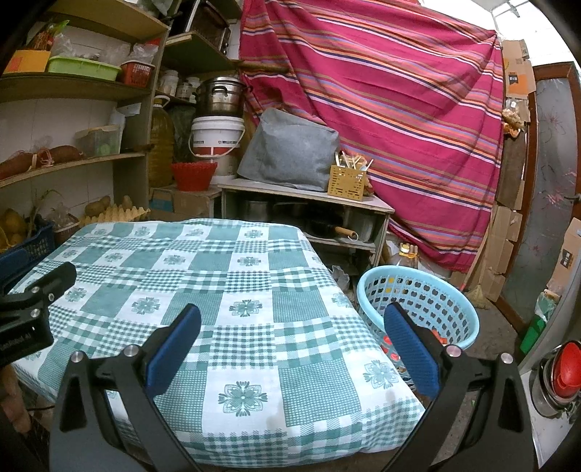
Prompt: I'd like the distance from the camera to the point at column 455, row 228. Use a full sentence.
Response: The depth of the point at column 455, row 228 is 120 centimetres.

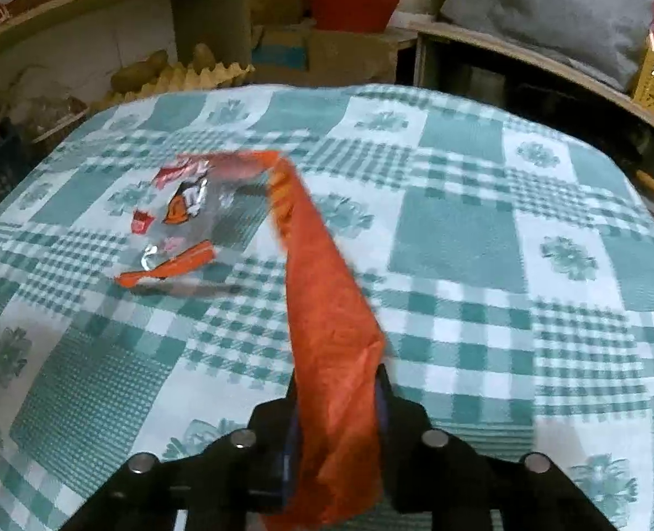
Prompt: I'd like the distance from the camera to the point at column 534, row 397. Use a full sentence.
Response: The depth of the point at column 534, row 397 is 12 centimetres.

